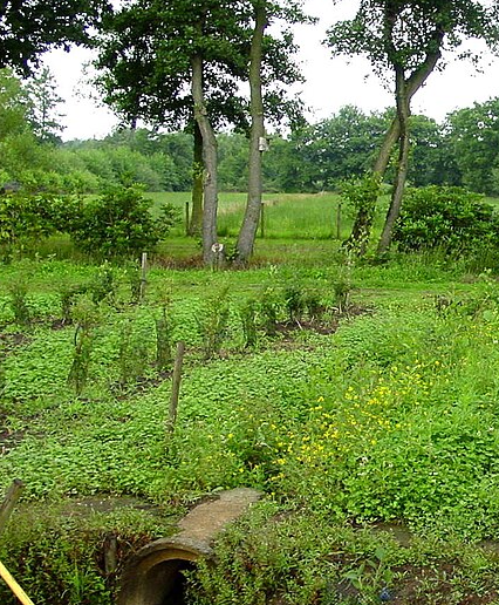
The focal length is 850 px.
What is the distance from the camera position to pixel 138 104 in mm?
18785

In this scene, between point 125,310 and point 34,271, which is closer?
point 125,310

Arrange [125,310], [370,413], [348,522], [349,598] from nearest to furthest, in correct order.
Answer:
[349,598], [348,522], [370,413], [125,310]

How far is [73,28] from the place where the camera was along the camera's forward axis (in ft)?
52.3

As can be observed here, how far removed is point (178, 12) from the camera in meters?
15.6

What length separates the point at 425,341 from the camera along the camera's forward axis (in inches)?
320

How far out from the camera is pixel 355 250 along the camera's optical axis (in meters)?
14.8

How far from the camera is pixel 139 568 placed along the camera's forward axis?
4.67 meters

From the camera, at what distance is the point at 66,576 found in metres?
4.64

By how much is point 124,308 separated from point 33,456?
444cm

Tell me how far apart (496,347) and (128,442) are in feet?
12.0

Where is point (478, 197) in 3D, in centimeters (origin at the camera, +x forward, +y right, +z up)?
(1622, 439, 201)

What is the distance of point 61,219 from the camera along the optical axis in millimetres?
16139

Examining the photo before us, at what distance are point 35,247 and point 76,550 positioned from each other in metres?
11.9

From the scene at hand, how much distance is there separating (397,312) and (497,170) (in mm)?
41586

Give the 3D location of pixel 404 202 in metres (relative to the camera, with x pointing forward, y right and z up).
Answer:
(16.54, 3.03, 1.95)

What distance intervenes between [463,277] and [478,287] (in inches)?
89.1

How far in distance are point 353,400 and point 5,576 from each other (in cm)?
323

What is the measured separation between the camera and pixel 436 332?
27.1 ft

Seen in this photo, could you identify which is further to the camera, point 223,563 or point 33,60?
point 33,60

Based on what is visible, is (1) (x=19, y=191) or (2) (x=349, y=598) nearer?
(2) (x=349, y=598)

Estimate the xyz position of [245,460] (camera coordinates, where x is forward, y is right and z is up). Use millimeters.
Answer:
(5811, -28, -1084)

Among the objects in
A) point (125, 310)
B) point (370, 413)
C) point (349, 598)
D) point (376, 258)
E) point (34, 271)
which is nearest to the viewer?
point (349, 598)
